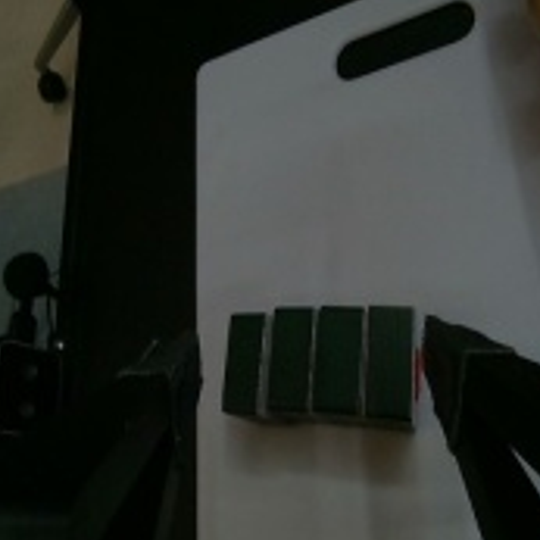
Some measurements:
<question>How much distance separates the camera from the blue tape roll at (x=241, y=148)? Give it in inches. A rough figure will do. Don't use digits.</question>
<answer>no blue tape roll visible</answer>
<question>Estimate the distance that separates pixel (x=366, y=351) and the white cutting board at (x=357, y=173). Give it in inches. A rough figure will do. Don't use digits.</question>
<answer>three inches</answer>
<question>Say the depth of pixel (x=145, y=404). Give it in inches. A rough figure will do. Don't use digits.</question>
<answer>four inches</answer>
